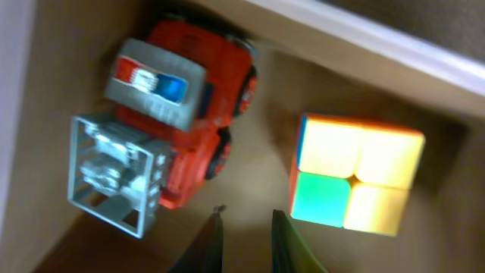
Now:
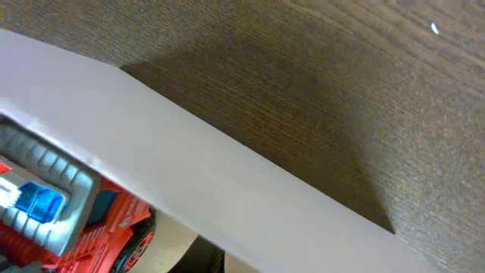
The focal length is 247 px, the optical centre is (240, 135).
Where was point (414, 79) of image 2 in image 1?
out of view
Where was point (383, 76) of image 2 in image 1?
out of view
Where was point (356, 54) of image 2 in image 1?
out of view
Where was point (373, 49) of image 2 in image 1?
out of view
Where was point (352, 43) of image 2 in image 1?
out of view
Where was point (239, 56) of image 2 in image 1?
out of view
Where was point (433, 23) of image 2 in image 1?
out of view
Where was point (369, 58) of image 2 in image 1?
out of view
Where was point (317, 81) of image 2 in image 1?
out of view
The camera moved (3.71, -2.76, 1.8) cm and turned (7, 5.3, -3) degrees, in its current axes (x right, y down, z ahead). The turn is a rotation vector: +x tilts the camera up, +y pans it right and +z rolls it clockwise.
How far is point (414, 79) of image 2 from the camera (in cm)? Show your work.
Match in image 1: out of view, so can't triangulate
Depth ~ 12.8 cm
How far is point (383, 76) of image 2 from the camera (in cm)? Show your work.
Match in image 1: out of view, so can't triangulate
Depth ~ 13.0 cm
